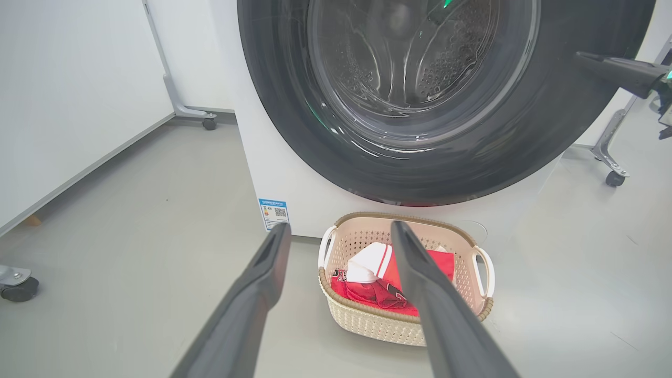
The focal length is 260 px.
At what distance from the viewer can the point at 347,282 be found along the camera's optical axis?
1.544 feet

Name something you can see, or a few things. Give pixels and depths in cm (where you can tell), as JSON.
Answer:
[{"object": "washing machine door", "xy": [524, 147]}, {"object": "blue sticker", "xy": [274, 212], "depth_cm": 63.2}, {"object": "clothes", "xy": [368, 291], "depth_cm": 46.4}, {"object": "white washing machine", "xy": [273, 157]}, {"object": "basket", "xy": [368, 325]}]

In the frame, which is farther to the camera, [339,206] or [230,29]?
[339,206]

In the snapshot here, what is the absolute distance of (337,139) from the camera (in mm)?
467

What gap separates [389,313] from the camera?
0.403m

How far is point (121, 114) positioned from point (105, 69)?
148 mm

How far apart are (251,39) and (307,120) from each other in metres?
0.147

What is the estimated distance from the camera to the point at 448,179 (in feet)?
1.494

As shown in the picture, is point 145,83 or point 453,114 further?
point 145,83

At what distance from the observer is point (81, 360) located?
362 millimetres

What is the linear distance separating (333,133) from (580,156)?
1.235m

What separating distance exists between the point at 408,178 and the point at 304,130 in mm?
210

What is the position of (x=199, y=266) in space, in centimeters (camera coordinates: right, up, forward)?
(-29.2, -13.6, 53.2)

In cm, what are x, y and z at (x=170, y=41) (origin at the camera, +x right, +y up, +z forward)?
(-63.5, 60.7, 93.1)

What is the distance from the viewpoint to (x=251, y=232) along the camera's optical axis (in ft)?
2.074

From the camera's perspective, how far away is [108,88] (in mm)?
808

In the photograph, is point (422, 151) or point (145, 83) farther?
point (145, 83)

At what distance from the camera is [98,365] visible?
36.4cm
